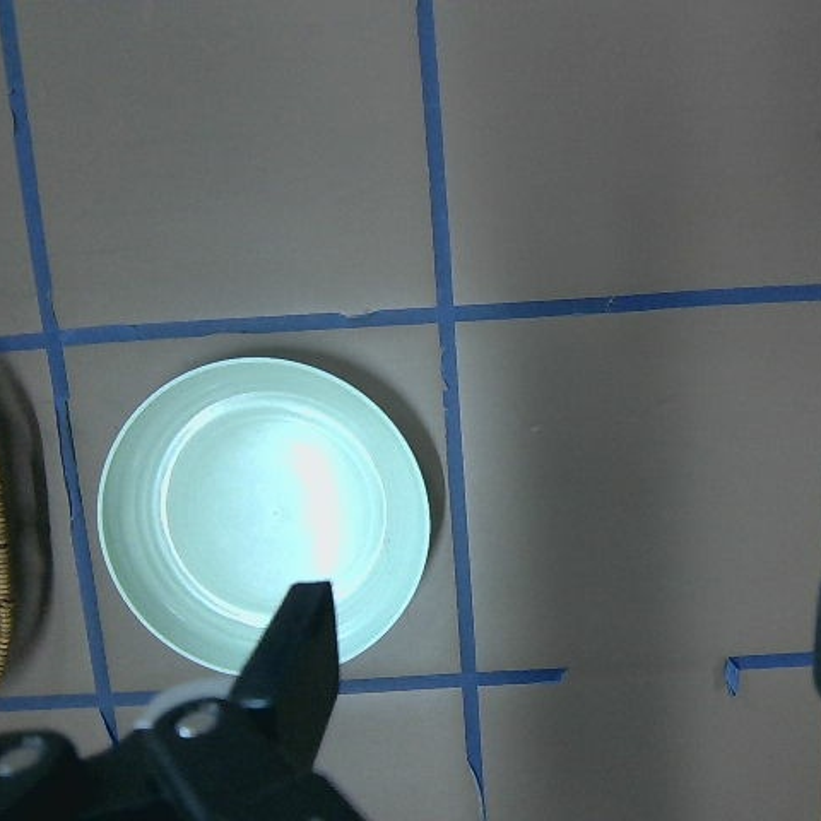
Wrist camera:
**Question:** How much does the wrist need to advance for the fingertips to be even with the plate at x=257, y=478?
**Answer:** Looks like 12.7 inches.

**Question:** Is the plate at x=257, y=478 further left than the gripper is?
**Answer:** yes

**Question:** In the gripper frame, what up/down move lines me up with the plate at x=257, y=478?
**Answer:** Go 2.9 inches down.

